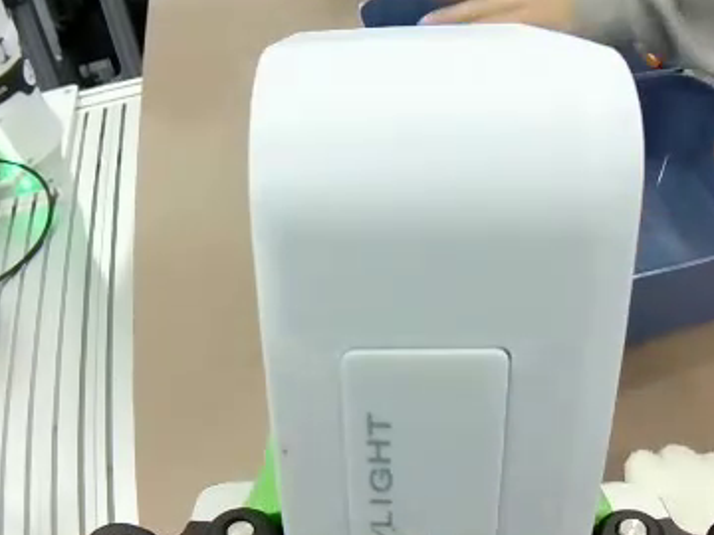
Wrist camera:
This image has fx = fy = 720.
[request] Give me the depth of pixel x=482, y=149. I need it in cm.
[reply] 7.5 centimetres
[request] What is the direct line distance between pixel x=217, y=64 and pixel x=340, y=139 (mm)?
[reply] 764 millimetres
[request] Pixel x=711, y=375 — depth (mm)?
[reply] 474 millimetres
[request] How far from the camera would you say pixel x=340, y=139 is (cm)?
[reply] 7.7 centimetres
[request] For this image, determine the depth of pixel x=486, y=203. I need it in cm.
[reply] 7.6 centimetres
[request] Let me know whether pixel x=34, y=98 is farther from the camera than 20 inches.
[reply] Yes
